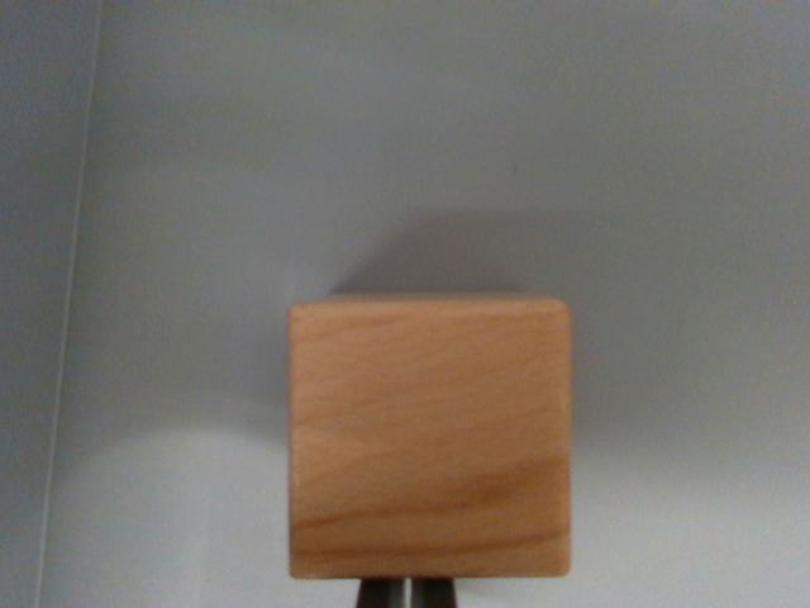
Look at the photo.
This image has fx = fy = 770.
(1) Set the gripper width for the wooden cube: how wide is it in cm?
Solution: About 4.2 centimetres, judging by the image.
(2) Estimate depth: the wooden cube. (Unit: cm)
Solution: Maybe 11.7 centimetres.
